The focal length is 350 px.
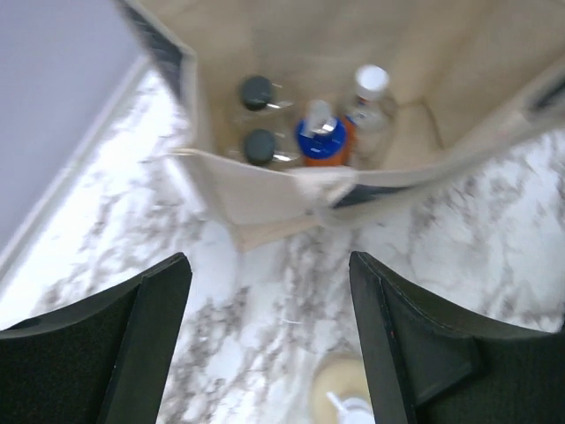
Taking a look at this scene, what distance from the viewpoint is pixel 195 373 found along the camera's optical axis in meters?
0.45

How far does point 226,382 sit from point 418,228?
0.33 meters

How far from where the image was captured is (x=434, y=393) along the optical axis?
0.07 metres

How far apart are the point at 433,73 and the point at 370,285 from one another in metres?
0.43

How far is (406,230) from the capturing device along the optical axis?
1.568ft

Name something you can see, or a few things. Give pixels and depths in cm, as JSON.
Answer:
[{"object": "blue cap", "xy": [320, 141], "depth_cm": 36.7}, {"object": "white-capped bottle", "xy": [371, 88], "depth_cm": 35.3}]

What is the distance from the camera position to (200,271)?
1.602 ft

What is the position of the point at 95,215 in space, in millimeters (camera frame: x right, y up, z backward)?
(-292, 1, -529)

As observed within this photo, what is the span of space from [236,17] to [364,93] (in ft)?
0.48

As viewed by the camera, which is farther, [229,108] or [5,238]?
[5,238]

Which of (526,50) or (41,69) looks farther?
(41,69)

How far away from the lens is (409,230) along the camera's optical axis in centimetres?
47.8

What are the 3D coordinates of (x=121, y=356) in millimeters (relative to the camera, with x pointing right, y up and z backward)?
(-42, -35, -87)

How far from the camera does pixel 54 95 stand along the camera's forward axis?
49.9cm

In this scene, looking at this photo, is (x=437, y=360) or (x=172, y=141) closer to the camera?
(x=437, y=360)

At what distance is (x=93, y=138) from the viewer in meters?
0.57

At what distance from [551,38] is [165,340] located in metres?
0.35

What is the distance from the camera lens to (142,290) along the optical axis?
0.329ft
